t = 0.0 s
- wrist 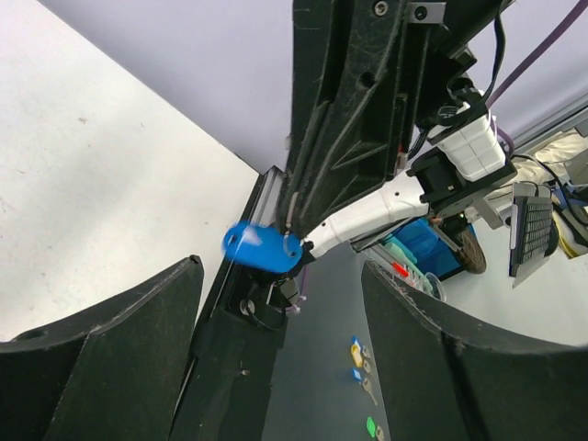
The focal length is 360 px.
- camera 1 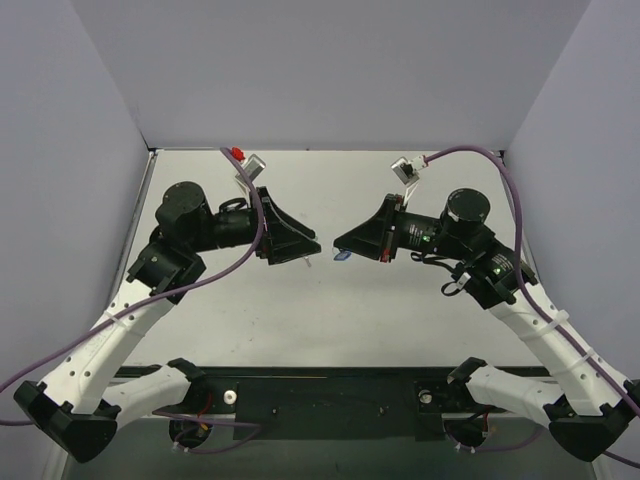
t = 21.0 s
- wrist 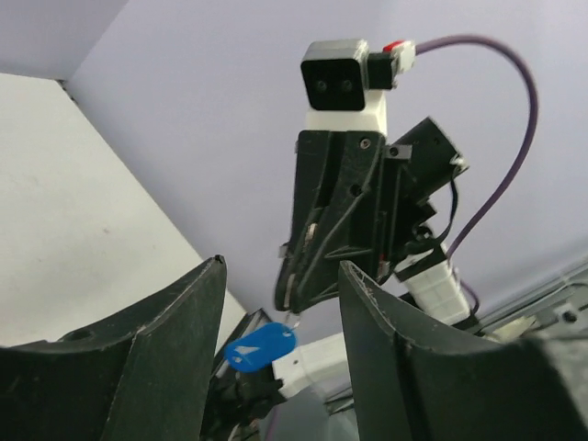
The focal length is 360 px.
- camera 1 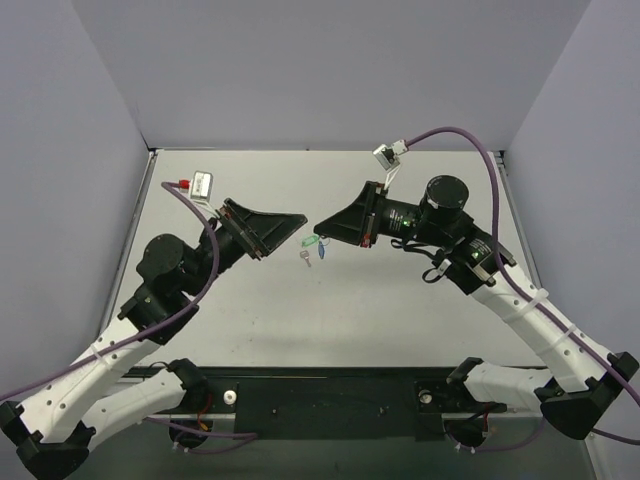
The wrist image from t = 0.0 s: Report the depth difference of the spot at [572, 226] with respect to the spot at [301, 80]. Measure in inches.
approximately 81.4 inches
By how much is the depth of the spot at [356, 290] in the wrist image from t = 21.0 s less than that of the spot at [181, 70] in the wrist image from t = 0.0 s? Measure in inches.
25.2 inches
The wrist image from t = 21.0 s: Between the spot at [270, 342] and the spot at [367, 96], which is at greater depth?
the spot at [367, 96]
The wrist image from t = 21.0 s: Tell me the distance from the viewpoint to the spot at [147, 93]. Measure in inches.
approximately 33.2 inches
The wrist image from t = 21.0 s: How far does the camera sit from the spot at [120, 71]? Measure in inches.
approximately 33.3 inches
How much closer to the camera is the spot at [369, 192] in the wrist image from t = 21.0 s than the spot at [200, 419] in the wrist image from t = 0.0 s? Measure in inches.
9.7 inches
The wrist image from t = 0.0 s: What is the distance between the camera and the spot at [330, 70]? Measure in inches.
approximately 7.2 inches
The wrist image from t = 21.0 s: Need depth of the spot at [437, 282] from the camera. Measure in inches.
approximately 16.8 inches
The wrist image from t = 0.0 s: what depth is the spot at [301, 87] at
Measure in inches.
approximately 7.2 inches
